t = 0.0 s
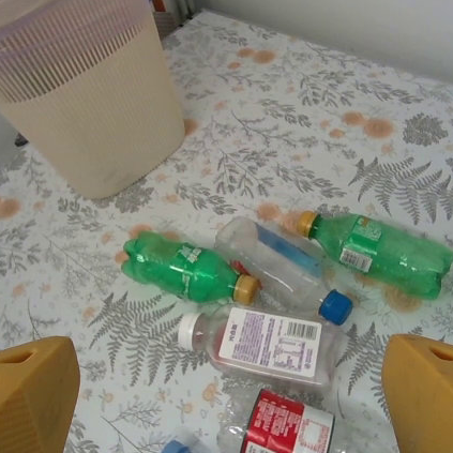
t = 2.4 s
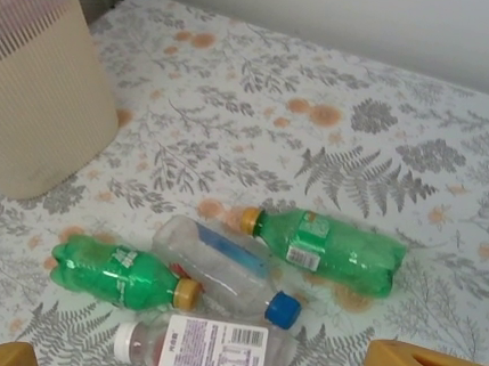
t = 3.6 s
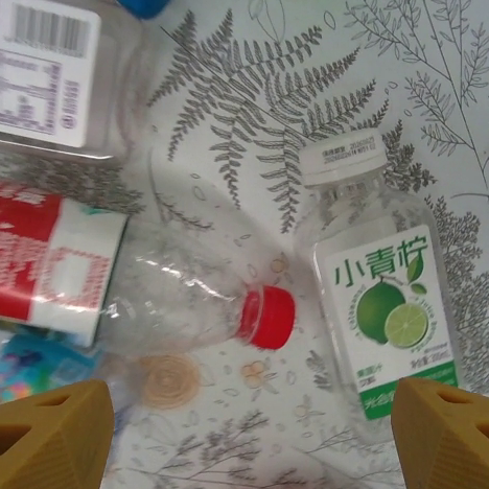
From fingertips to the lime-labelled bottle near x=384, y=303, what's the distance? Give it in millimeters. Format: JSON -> {"answer_mm": 122}
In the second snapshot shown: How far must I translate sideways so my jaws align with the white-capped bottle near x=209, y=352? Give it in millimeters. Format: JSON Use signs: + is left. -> {"left_mm": -9}
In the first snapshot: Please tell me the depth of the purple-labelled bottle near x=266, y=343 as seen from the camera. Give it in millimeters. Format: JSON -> {"answer_mm": 408}
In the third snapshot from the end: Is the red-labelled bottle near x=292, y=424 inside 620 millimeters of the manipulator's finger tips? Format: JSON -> {"answer": true}
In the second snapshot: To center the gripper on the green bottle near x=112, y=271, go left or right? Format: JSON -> {"answer": "left"}
